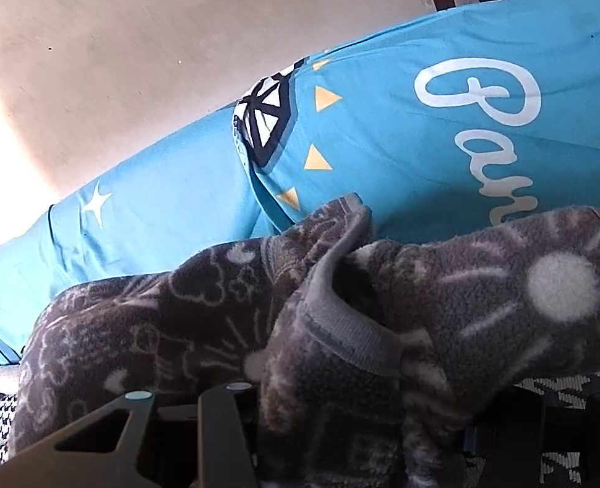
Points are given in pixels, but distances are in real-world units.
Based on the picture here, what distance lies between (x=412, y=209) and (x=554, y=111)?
120 millimetres

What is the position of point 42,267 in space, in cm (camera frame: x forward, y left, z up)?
(47.2, 29.8, -2.5)

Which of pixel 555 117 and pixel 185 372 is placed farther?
pixel 555 117

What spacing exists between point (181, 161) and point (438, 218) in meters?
0.214

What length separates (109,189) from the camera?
1.373ft

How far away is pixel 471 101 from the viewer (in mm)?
281

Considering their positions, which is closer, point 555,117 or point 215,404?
point 215,404

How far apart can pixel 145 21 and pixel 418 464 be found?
1060 millimetres

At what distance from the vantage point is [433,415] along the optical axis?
8.5 cm

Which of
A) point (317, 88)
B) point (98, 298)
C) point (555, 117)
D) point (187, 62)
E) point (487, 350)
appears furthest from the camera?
point (187, 62)

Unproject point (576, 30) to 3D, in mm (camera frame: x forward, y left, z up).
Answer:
(245, -180, 147)

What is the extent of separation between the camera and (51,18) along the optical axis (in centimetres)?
80.1

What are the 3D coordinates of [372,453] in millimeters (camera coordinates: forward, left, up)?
(90, -14, -44)

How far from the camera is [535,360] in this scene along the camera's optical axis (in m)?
0.079

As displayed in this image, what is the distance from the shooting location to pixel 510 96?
271 mm

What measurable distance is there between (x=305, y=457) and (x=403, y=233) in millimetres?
248

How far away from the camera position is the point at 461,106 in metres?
0.284

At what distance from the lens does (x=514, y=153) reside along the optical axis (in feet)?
0.919

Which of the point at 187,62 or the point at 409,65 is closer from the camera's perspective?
the point at 409,65

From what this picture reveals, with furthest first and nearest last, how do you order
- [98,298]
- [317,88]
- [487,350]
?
1. [317,88]
2. [98,298]
3. [487,350]

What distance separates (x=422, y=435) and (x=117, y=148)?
0.971 m

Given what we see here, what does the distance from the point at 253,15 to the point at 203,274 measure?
103.1 centimetres

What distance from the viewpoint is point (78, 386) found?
159 mm
